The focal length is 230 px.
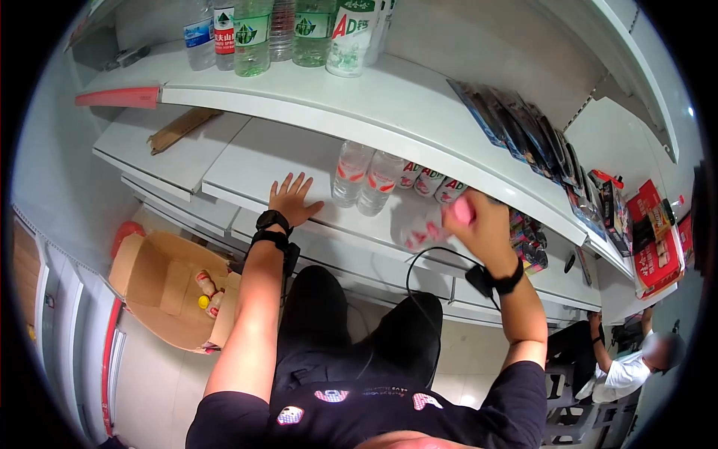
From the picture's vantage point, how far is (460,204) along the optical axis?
31.6 cm

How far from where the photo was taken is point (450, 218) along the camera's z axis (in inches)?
12.55

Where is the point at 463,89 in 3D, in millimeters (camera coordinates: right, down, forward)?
(220, -279, 397)

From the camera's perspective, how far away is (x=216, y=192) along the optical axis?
518mm

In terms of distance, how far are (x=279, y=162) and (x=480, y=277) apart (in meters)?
0.552

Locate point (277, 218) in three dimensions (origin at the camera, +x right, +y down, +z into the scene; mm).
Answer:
(-155, -1, 411)

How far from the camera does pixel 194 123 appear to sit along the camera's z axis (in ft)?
1.834

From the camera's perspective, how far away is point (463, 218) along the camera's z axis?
313 millimetres

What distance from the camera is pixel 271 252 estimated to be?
364 millimetres

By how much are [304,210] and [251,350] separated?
1.073 ft

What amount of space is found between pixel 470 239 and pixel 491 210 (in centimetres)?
5.3

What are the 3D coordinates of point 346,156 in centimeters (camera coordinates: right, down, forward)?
(-2.7, -12.6, 45.1)

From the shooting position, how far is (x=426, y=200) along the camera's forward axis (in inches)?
25.36

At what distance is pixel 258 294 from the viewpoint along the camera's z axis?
0.995 feet

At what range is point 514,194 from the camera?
0.919ft

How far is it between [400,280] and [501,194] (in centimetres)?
59.3
